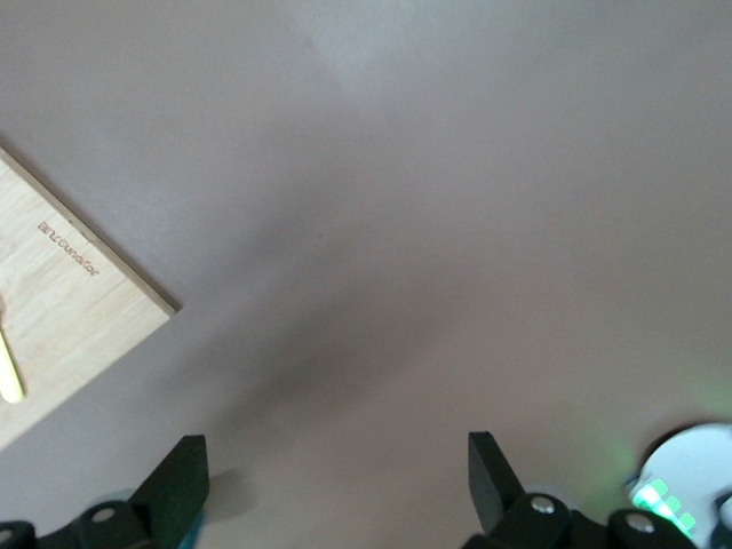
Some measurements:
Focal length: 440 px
remaining stroke from the gripper tips to the board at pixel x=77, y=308 (m)	0.314
L/R of the board w.r.t. gripper	left
